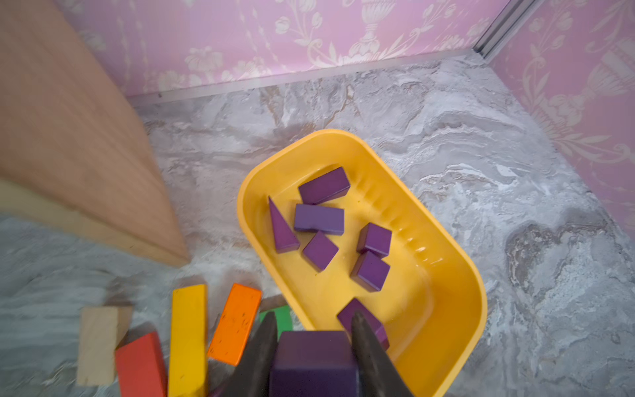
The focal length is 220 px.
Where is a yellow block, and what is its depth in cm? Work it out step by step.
Pixel: (188, 360)
Endpoints: (171, 340), (205, 340)
Size in the image = 205 - 171 = 34 px
True size ≈ 3.1 cm
Distance = focal length · true size / size in the image = 220 · 3.1 / 34 = 20.1 cm
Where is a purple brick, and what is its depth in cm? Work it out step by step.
Pixel: (314, 368)
Endpoints: (272, 363), (356, 363)
Size in the image = 356 - 272 = 84 px
True size ≈ 2.7 cm
Distance = focal length · true size / size in the image = 220 · 2.7 / 84 = 7.1 cm
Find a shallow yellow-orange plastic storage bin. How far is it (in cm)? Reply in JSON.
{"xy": [428, 305], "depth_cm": 25.8}
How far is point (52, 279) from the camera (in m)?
0.222
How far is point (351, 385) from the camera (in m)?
0.070
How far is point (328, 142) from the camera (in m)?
0.268
